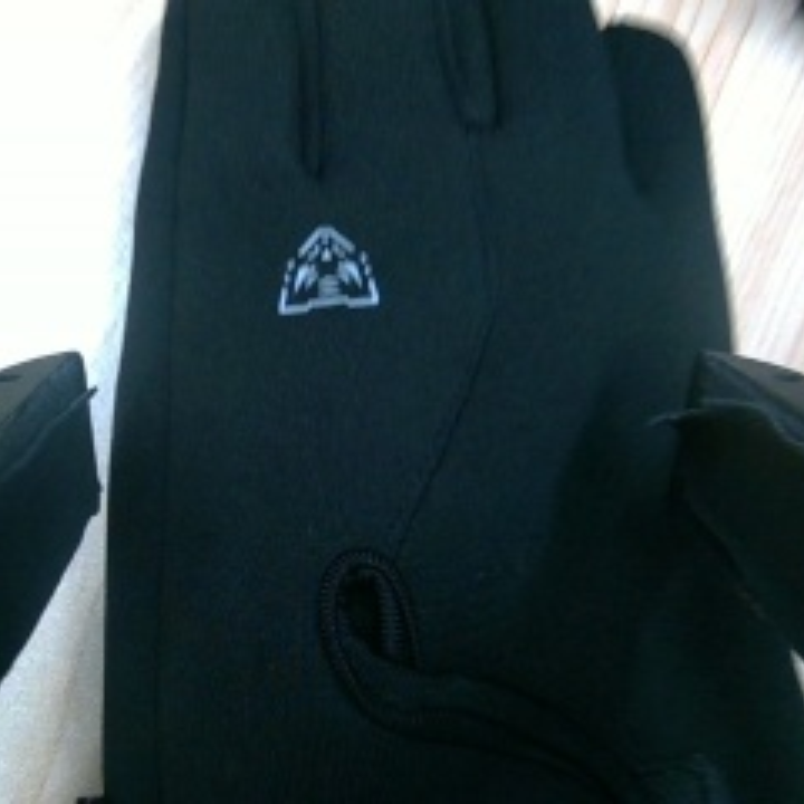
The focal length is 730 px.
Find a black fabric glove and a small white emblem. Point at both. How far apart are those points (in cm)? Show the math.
Black fabric glove: pixel (433, 618), depth ≈ 10.5 cm
Small white emblem: pixel (329, 279), depth ≈ 12.5 cm
Offset in the image plane ≈ 5.4 cm
Depth offset = 12.5 − 10.5 = 2.0 cm
Straight-line distance = √(offset in the image plane² + depth offset²) = √(5.4² + 2.0²) = 5.8 cm
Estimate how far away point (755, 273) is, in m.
0.151
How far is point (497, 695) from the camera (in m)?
0.103
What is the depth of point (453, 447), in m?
0.116
